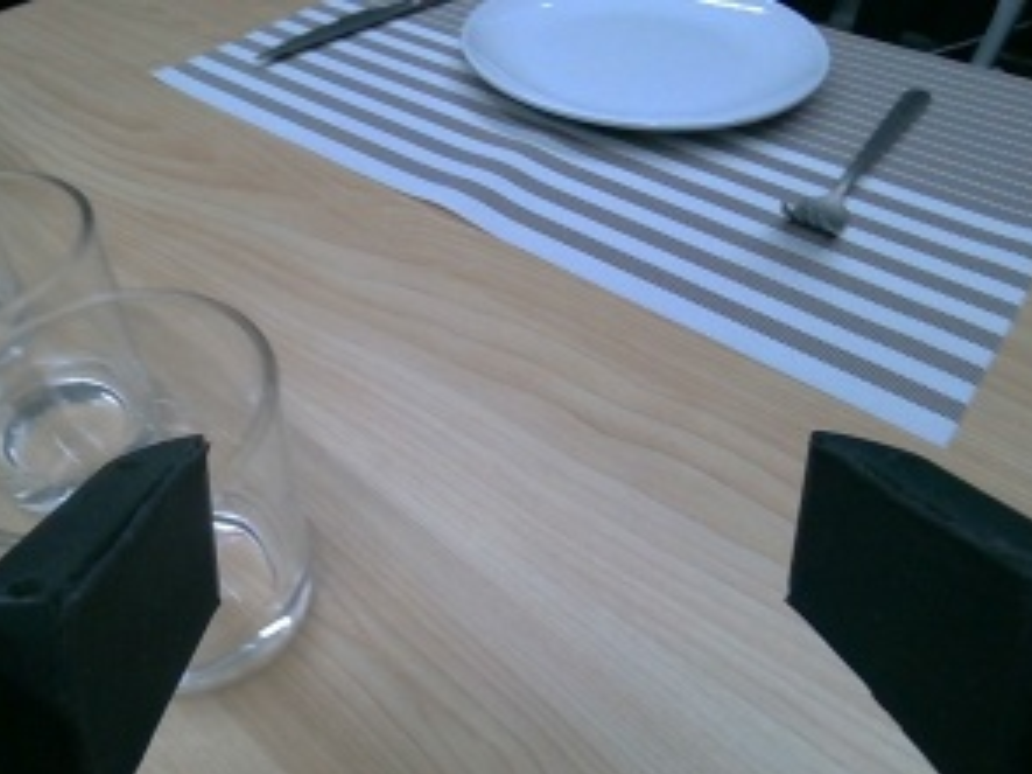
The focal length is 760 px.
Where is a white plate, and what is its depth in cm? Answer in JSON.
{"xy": [669, 64], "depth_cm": 42.8}
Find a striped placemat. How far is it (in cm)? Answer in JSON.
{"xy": [876, 313], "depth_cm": 29.8}
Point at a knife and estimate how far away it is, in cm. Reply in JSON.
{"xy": [299, 43], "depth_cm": 46.5}
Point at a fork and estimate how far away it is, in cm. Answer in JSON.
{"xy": [820, 211], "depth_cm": 32.9}
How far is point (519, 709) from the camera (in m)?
0.200
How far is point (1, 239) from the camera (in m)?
0.244
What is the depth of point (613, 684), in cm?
20.4
